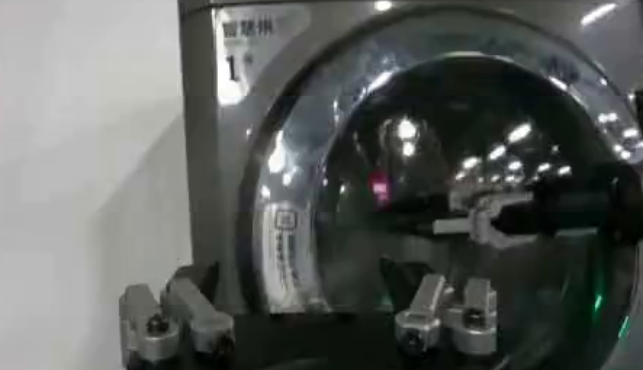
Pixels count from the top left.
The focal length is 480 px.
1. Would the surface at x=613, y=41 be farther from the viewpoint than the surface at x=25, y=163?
No.
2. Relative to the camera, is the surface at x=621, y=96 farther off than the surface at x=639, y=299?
Yes.
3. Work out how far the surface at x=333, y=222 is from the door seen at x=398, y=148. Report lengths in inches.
I'd say 5.2 inches.
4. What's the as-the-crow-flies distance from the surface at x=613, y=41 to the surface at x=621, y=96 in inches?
I'd say 3.4 inches.
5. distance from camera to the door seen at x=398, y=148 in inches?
The depth is 25.2 inches.
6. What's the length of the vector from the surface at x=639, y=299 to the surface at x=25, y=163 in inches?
Best guess: 53.6 inches.
